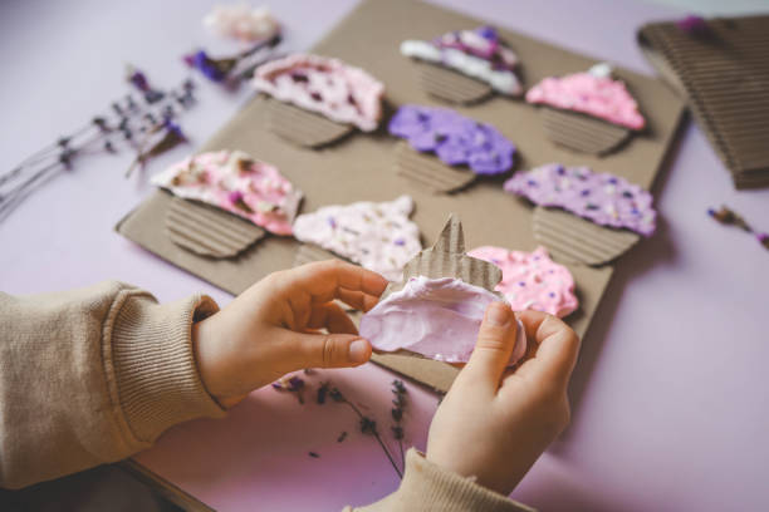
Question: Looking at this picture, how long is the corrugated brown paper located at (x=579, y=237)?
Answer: approximately 5.3 cm

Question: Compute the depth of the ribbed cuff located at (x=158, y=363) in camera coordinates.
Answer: approximately 31.9 cm

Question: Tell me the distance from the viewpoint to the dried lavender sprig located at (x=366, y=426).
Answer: approximately 35.1 cm

